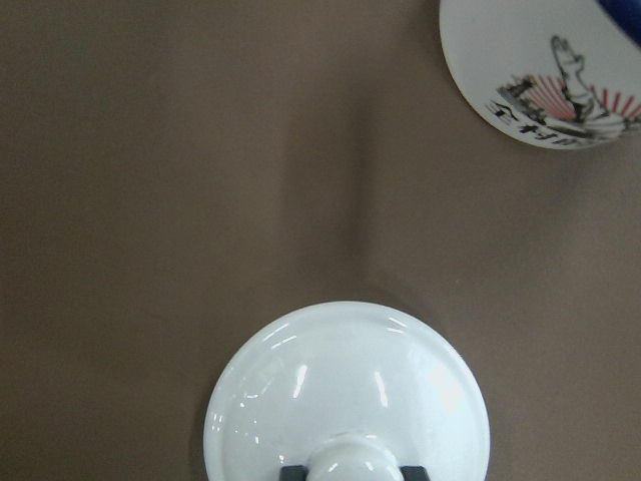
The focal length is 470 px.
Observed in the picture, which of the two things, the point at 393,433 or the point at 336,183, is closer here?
the point at 393,433

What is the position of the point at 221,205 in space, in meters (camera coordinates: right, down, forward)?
(-0.039, -0.015, 0.185)

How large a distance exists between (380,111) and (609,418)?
0.157 metres

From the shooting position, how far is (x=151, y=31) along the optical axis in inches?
7.10

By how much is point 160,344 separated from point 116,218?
0.174 feet

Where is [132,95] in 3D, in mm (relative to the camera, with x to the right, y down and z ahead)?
(-74, -58, 182)

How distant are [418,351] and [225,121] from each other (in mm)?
114

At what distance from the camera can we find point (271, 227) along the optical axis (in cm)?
18.6

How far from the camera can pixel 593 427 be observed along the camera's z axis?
0.629 ft

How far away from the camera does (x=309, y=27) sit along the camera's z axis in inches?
7.14

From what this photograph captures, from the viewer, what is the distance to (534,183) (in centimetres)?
18.6

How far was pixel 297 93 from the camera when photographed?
0.183 m

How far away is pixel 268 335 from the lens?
0.174m

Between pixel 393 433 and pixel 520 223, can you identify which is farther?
pixel 520 223

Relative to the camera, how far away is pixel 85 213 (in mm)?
184

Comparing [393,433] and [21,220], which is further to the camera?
[21,220]

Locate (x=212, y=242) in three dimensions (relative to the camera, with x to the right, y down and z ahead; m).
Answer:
(-0.043, 0.000, 0.186)

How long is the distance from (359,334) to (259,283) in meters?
0.045

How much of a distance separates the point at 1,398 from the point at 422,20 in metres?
0.226

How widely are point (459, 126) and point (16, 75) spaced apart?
0.572 ft

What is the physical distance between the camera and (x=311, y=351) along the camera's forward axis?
6.69 inches
